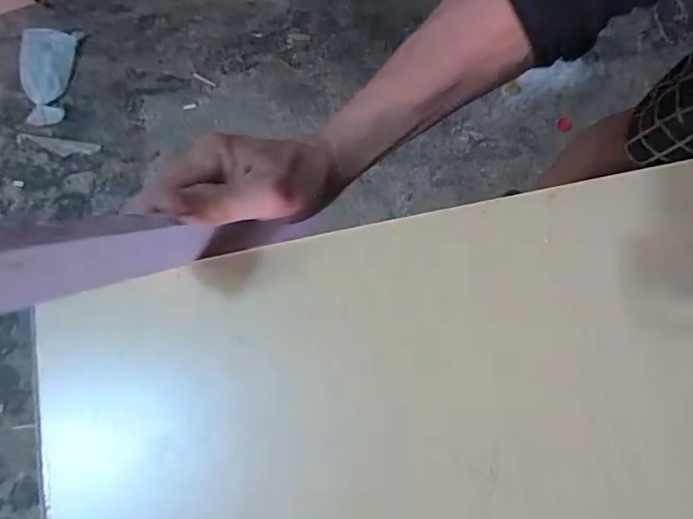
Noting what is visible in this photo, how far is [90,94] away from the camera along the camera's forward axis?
49.65 inches

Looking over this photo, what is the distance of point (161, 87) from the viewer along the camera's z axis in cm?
126.4

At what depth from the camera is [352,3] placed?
1294 mm

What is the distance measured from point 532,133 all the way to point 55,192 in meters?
1.156

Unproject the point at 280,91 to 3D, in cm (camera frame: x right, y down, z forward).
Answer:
(-16.1, -42.2, 125.3)

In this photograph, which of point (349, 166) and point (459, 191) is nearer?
point (349, 166)

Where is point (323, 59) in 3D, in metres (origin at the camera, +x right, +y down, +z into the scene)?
(-0.054, -0.511, 1.264)

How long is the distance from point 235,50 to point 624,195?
119.6cm

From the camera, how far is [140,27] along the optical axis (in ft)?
4.263

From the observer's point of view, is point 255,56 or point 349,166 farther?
point 255,56

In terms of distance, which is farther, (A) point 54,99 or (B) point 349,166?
(A) point 54,99

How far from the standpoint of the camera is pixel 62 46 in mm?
1273

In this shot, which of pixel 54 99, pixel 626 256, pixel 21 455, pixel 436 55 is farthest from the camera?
pixel 54 99

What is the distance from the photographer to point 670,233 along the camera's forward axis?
0.285 m

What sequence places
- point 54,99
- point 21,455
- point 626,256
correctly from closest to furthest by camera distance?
point 626,256
point 21,455
point 54,99

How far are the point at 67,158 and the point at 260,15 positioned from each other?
59.1 cm

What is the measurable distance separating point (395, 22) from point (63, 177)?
89.5cm

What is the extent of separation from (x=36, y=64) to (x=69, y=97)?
11.4 centimetres

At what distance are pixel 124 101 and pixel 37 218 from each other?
0.338m

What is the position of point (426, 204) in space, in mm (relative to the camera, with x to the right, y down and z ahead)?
(198, -134, 1199)

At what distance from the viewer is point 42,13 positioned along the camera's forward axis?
51.94 inches

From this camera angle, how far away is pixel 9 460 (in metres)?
1.094

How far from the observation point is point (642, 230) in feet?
0.937
